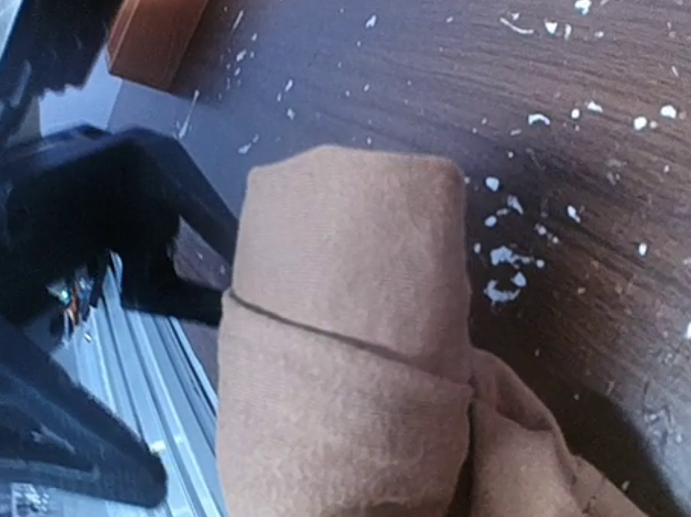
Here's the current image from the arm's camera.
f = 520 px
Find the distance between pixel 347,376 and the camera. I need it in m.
I'd estimate 0.064 meters.
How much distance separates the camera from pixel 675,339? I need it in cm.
Maybe 7.5 centimeters.
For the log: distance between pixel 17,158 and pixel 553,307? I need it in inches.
Just about 5.7 inches.
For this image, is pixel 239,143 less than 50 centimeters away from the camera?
Yes
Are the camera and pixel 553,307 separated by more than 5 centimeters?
Yes
